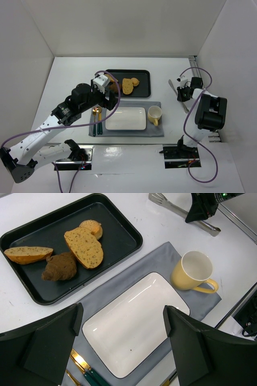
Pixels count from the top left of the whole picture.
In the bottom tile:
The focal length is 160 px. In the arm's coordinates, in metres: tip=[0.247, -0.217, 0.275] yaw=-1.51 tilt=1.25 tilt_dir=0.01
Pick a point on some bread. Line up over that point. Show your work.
Bread: at (28, 254)
Spot straight below the gripper: (111, 334)
Error right in the picture ≈ -0.218 m
Error up in the picture ≈ 0.186 m
Picture right, in the arm's axes = (cos(yaw), sin(yaw)) = (cos(-1.51), sin(-1.51)) = (0.061, -0.998)
Picture up, in the arm's axes = (-sin(yaw), cos(yaw)) = (0.998, 0.061)
Move = error right × picture right + error up × picture up = -0.218 × (0.061, -0.998) + 0.186 × (0.998, 0.061) = (0.172, 0.229) m
Goal = tip + move = (0.247, -0.217) + (0.172, 0.229) = (0.419, 0.012) m
Length of the move = √(0.172² + 0.229²) = 0.286 m
Lined up before moving (within 0.02 m)? 0.286 ≥ 0.02, so no
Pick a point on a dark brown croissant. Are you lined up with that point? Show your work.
Dark brown croissant: at (60, 266)
Spot straight below the gripper: (111, 334)
Error right in the picture ≈ -0.129 m
Error up in the picture ≈ 0.149 m
Picture right, in the arm's axes = (cos(yaw), sin(yaw)) = (cos(-1.51), sin(-1.51)) = (0.061, -0.998)
Picture up, in the arm's axes = (-sin(yaw), cos(yaw)) = (0.998, 0.061)
Move = error right × picture right + error up × picture up = -0.129 × (0.061, -0.998) + 0.149 × (0.998, 0.061) = (0.141, 0.138) m
Goal = tip + move = (0.247, -0.217) + (0.141, 0.138) = (0.388, -0.079) m
Length of the move = √(0.141² + 0.138²) = 0.197 m
Lined up (within 0.02 m)? 0.197 ≥ 0.02, so no
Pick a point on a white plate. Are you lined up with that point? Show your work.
White plate: at (136, 314)
Spot straight below the gripper: (111, 334)
Error right in the picture ≈ 0.061 m
Error up in the picture ≈ 0.051 m
Picture right, in the arm's axes = (cos(yaw), sin(yaw)) = (cos(-1.51), sin(-1.51)) = (0.061, -0.998)
Picture up, in the arm's axes = (-sin(yaw), cos(yaw)) = (0.998, 0.061)
Move = error right × picture right + error up × picture up = 0.061 × (0.061, -0.998) + 0.051 × (0.998, 0.061) = (0.055, -0.058) m
Goal = tip + move = (0.247, -0.217) + (0.055, -0.058) = (0.302, -0.275) m
Length of the move = √(0.055² + (-0.058)²) = 0.080 m
Lined up (within 0.02 m)? 0.080 ≥ 0.02, so no
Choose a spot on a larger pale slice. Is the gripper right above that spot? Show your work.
Larger pale slice: at (84, 247)
Spot straight below the gripper: (111, 334)
Error right in the picture ≈ -0.081 m
Error up in the picture ≈ 0.216 m
Picture right, in the arm's axes = (cos(yaw), sin(yaw)) = (cos(-1.51), sin(-1.51)) = (0.061, -0.998)
Picture up, in the arm's axes = (-sin(yaw), cos(yaw)) = (0.998, 0.061)
Move = error right × picture right + error up × picture up = -0.081 × (0.061, -0.998) + 0.216 × (0.998, 0.061) = (0.211, 0.094) m
Goal = tip + move = (0.247, -0.217) + (0.211, 0.094) = (0.458, -0.123) m
Length of the move = √(0.211² + 0.094²) = 0.231 m
Lined up (within 0.02 m)? 0.231 ≥ 0.02, so no
